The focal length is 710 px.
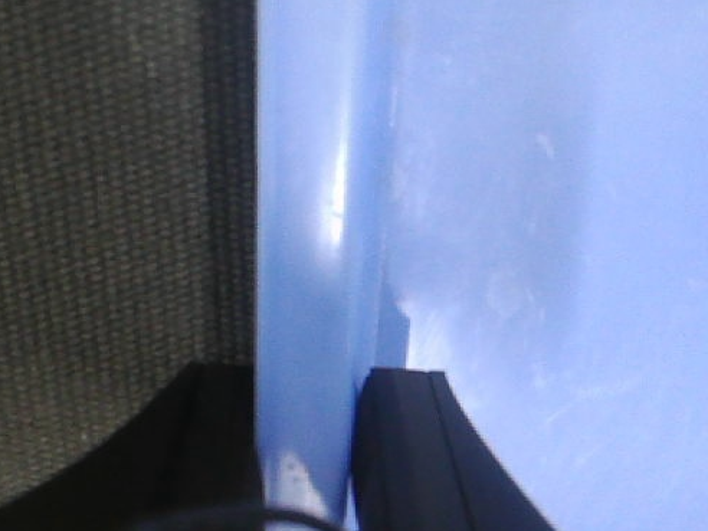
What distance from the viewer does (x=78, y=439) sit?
14.1 centimetres

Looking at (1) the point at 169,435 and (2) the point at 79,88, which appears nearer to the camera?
(1) the point at 169,435

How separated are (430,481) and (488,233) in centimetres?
6.4

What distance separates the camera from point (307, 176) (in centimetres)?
9.3

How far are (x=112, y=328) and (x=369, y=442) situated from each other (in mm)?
66

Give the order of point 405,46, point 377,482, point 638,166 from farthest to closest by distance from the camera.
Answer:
point 638,166
point 405,46
point 377,482

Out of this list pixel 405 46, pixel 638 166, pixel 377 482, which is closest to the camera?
pixel 377 482

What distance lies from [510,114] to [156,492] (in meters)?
0.092

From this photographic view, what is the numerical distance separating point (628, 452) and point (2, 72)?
5.63 inches

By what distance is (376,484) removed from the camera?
0.084 m

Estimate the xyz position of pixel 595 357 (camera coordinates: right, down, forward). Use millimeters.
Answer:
(48, 18, 146)

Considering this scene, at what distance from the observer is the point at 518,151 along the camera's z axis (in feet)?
0.439

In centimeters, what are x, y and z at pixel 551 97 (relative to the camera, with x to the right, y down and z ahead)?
(3.5, -3.0, 13.2)

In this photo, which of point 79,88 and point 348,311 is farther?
point 79,88

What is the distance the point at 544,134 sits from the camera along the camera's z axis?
133mm

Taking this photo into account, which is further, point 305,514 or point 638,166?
point 638,166

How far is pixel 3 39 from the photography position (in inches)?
4.75

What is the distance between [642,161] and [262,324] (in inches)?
3.22

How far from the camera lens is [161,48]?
0.125 meters

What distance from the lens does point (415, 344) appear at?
13.8 cm

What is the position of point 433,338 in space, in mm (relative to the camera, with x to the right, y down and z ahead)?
(15, 14, 141)

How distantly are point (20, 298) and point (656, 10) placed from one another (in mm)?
125

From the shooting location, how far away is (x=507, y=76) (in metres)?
0.129
